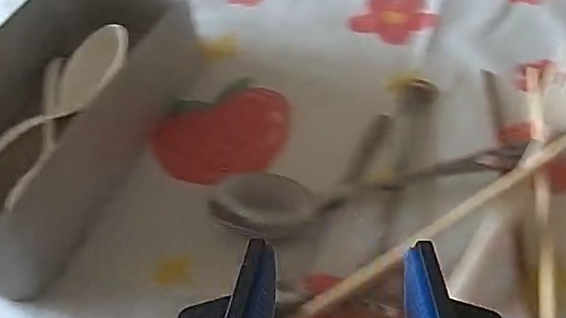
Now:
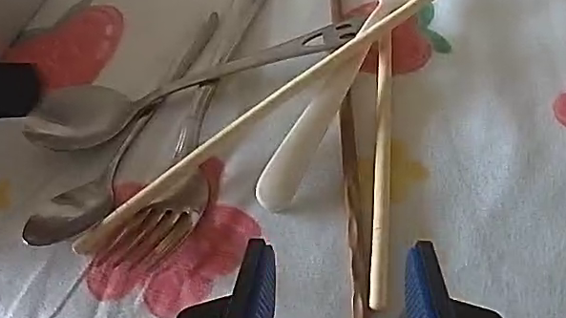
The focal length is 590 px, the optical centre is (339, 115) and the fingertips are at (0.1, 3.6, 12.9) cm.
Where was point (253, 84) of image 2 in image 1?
[431, 192]
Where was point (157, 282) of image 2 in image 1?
out of view
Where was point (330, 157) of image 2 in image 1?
[505, 265]
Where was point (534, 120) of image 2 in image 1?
out of view
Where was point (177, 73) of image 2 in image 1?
[353, 171]
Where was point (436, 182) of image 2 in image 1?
out of view
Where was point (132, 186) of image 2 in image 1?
[327, 278]
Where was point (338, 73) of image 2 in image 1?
[513, 194]
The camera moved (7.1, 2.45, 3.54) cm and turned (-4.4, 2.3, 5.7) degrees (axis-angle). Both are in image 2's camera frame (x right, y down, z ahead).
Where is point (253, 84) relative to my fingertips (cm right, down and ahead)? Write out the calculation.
In image 1: (431, 192)
Lens distortion: small
Corrected for the turn = (431, 192) rotated by (4.4, -2.3, -5.7) degrees = (411, 138)
Disparity in x = 411 - 253 = 158 px
Pixels from centre = 411 - 339 = 72 px
Depth = (focal length · move right - pixels from centre · move ahead) / disparity = (590 · 7.1 - 72 · 3.54) / 158 = (4189 - 254.88) / 158 = 3934.12 / 158 = 24.9 cm
Right of the camera = (x - centre x) · depth / focal length = (253 - 339) · 24.9 / 590 = -3.6 cm
Down from the camera = (y - centre y) · depth / focal length = (84 - 115) · 24.9 / 590 = -1.3 cm
Offset = (right, down, depth) - fingertips = (-3.6, -1.3, 24.9) - (0.1, 3.6, 12.9) = (-3.7, -4.9, 12.0) cm
Would the fingertips close on that exact spot? no
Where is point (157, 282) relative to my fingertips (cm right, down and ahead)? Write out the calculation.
In image 1: out of view, so can't triangulate
Depth ≈ 19.2 cm
Right of the camera ≈ -6.3 cm
Down from the camera ≈ 5.8 cm
Offset = (right, down, depth) - fingertips = (-6.3, 5.8, 19.2) - (0.1, 3.6, 12.9) = (-6.4, 2.2, 6.3) cm
Would the fingertips close on that exact spot? no
